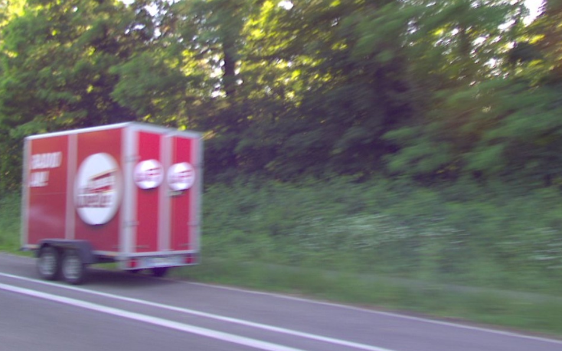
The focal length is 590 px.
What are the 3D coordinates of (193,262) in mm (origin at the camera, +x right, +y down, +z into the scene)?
(-1519, 1468, 10152)

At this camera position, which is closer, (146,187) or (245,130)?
(146,187)

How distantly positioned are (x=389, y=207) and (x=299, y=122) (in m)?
11.3

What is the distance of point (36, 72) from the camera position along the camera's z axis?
2588 cm

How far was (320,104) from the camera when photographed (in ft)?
67.7

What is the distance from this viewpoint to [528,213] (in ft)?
44.0

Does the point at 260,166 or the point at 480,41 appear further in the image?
the point at 260,166

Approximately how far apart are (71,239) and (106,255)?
0.99 metres

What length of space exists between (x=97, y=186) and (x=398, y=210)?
7338 mm

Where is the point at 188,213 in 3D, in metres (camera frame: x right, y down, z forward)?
(-1.59, 0.63, 10.00)

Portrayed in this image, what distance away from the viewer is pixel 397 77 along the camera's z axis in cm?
1962

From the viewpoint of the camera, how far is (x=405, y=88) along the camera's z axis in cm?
1996

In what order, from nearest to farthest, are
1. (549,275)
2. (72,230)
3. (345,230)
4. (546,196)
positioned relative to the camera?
(72,230) < (549,275) < (345,230) < (546,196)

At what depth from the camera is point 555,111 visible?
49.4 feet

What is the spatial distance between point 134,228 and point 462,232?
708 cm

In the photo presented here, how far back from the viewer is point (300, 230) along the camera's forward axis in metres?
15.0

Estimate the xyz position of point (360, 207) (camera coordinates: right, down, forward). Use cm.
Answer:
(200, 80, 1526)

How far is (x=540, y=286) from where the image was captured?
35.0ft

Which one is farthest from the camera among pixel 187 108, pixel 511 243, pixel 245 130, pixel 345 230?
pixel 245 130

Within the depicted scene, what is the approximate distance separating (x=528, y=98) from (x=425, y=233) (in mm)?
4545

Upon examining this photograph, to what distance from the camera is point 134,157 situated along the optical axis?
9.11 m

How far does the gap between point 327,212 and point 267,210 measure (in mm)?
2270

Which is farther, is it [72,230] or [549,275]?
[549,275]
